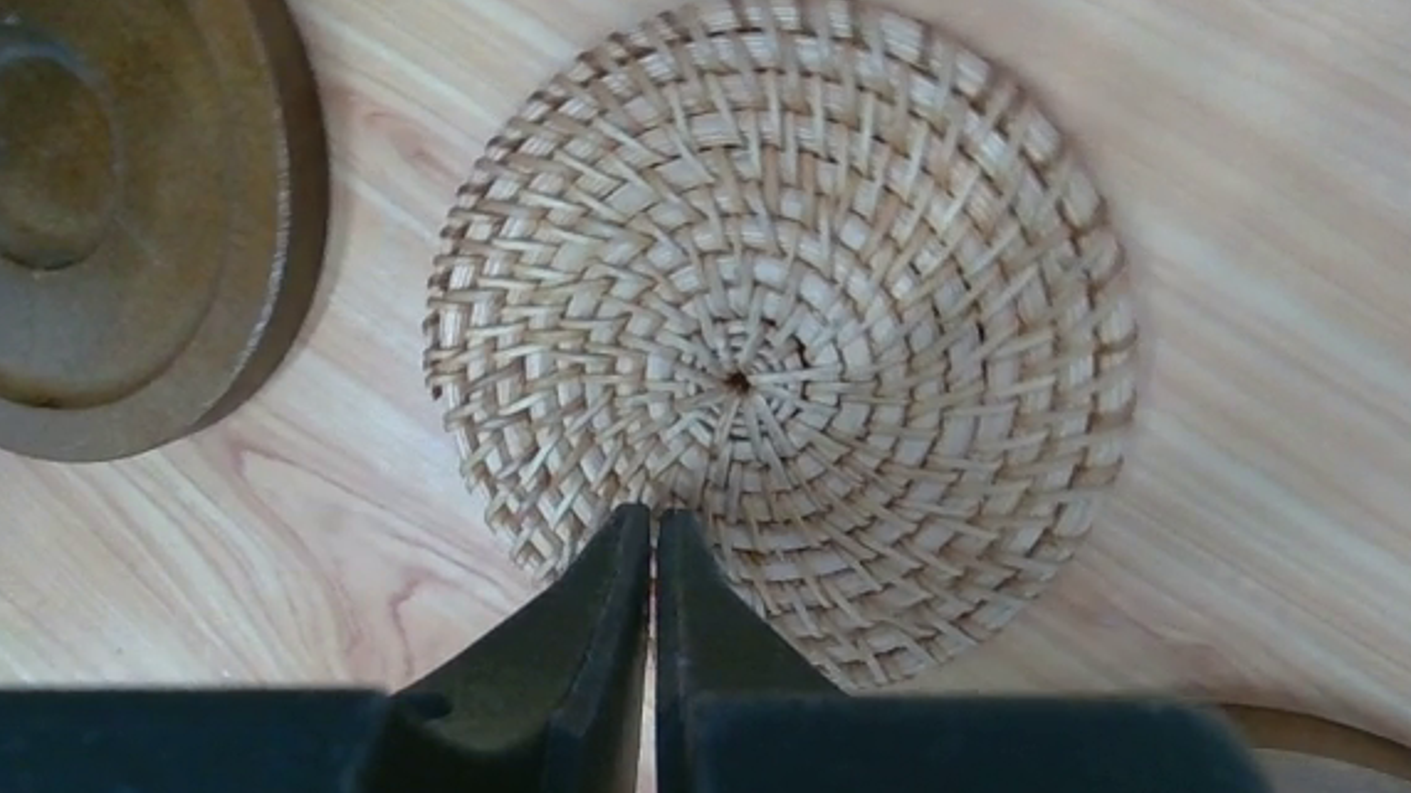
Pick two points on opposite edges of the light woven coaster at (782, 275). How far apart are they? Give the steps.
Real span ≈ 10.6 cm
Edges: (457, 199), (1123, 441)
Apparent span = √((1123 − 457)² + (441 − 199)²) = 709 px
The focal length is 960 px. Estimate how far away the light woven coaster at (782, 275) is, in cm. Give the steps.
Depth = focal length × real span ÷ apparent span = 960 × 10.6 ÷ 709 = 14.4 cm
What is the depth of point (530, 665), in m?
0.085
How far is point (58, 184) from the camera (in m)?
0.163
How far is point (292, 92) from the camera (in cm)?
15.0
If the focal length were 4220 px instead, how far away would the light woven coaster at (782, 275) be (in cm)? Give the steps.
Depth = focal length × real span ÷ apparent span = 4220 × 10.6 ÷ 709 = 63.1 cm
